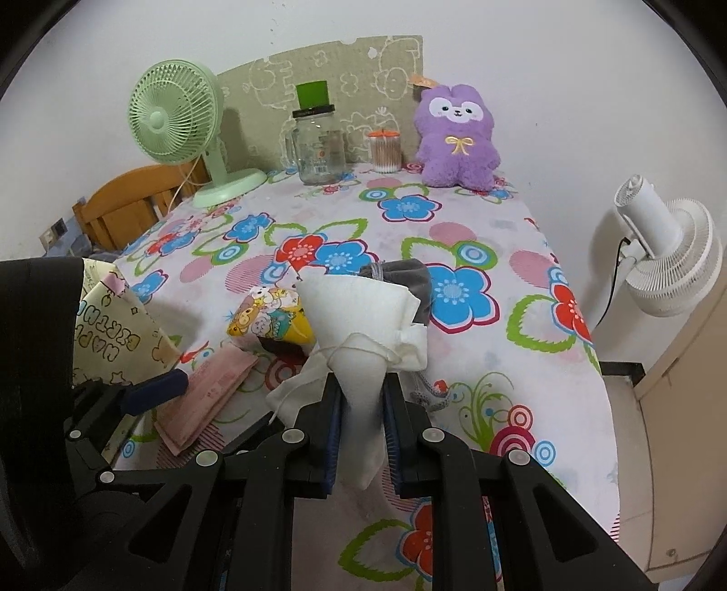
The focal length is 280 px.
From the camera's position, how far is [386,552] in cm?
10.0

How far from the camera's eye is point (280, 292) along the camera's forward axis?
20.9 cm

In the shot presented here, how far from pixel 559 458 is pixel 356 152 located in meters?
0.601

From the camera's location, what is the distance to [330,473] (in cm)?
7.0

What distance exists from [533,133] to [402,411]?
59.5 cm

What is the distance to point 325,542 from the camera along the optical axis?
0.106 m

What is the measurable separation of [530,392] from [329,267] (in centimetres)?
20.3

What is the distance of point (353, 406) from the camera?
106 mm

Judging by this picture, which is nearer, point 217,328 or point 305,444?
point 305,444

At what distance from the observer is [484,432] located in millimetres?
140

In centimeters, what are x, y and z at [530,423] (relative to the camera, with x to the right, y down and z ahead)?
(10.3, 6.8, 13.8)

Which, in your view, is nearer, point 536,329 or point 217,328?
point 536,329

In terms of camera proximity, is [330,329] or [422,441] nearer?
[422,441]

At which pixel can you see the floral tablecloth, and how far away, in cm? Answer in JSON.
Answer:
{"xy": [477, 255], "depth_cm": 26.2}

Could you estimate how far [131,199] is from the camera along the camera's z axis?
0.658 metres

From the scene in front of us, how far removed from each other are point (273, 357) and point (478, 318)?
15.6cm

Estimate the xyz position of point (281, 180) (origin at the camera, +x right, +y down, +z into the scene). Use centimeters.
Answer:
(-16.1, -26.7, 50.9)

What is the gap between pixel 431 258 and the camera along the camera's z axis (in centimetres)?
26.2
